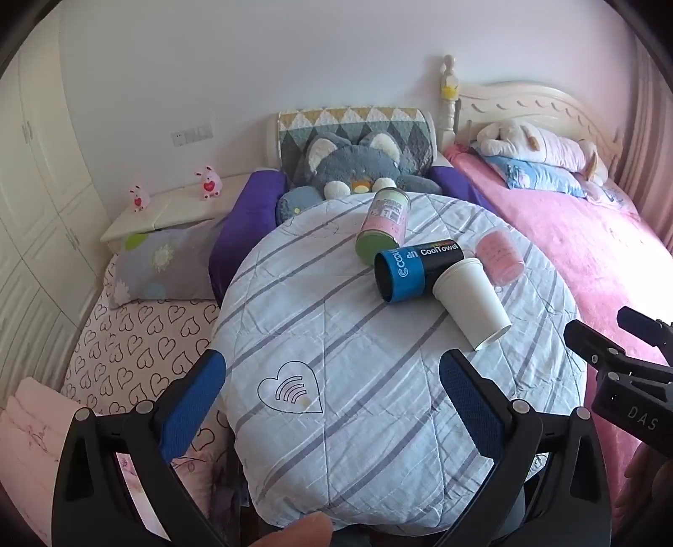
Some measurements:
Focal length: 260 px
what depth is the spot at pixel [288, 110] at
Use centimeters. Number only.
104.5
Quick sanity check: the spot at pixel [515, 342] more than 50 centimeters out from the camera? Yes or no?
No.
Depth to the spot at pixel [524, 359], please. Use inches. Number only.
9.5
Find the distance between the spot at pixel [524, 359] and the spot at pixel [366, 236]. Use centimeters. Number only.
26.5
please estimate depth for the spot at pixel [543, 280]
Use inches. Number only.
12.7
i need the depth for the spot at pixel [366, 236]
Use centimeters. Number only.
34.2
